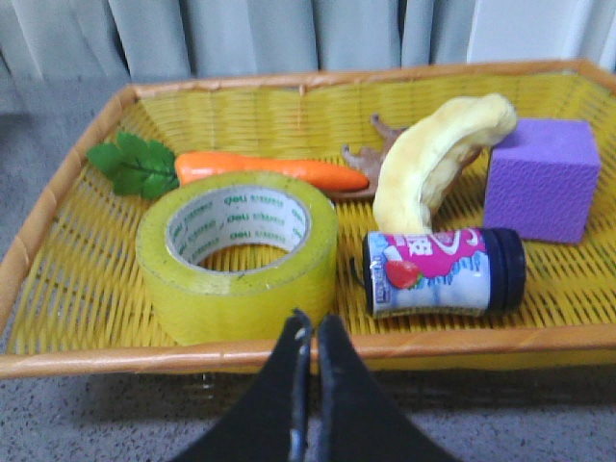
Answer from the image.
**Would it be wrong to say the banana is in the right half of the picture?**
No.

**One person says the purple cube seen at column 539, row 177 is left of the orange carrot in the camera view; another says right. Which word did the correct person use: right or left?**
Right.

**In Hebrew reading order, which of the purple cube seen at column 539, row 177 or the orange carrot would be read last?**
The orange carrot.

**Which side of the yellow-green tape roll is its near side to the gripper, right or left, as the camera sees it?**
Right.

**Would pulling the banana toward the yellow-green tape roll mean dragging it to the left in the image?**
Yes.

